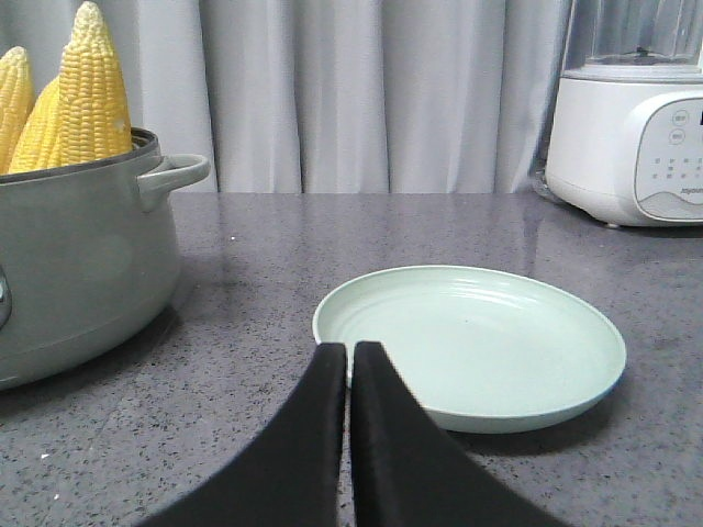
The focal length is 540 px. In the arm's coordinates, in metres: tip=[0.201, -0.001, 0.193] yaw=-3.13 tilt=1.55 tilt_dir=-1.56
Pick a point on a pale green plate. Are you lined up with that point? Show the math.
Pale green plate: at (482, 340)
Where the gripper would land if lowered straight down: below the picture
Offset right in the picture ≈ 0.093 m
Offset up in the picture ≈ 0.228 m
Picture right, in the arm's axes = (cos(yaw), sin(yaw)) = (cos(-3.13), sin(-3.13)) = (-1.000, -0.012)
Picture up, in the arm's axes = (-sin(yaw), cos(yaw)) = (0.012, -1.000)
Move = offset right · picture right + offset up · picture up = 0.093 · (-1.000, -0.012) + 0.228 · (0.012, -1.000) = (-0.090, -0.229) m
New position = tip + move = (0.201, -0.001) + (-0.090, -0.229) = (0.111, -0.230) m
Distance to move = √((-0.090)² + (-0.229)²) = 0.246 m
Lined up (within 0.02 m)? 0.246 ≥ 0.02, so no
